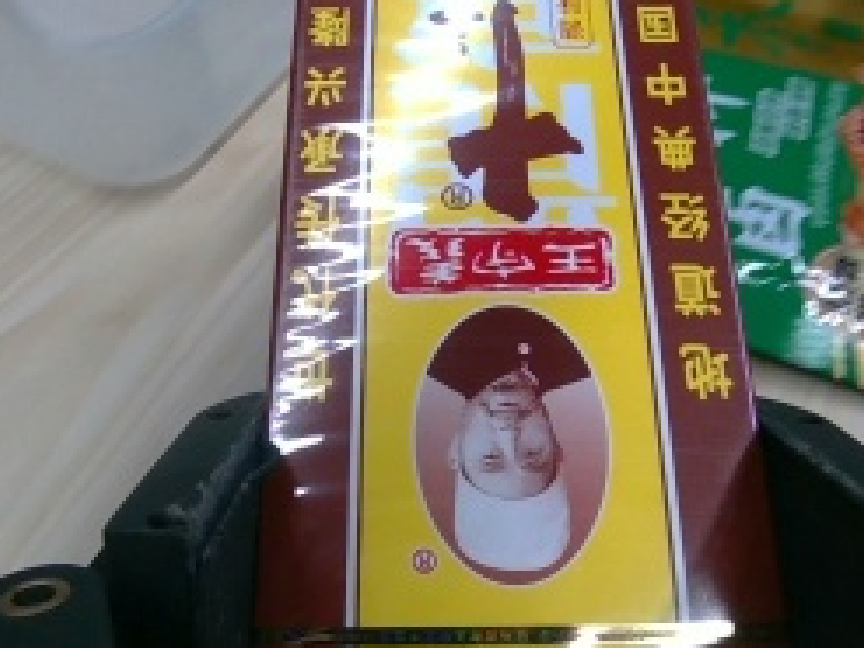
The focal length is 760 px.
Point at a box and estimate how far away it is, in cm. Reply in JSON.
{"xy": [508, 331], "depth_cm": 9.0}
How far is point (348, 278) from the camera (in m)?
0.093
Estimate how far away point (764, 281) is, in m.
0.184
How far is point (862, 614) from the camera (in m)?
0.069
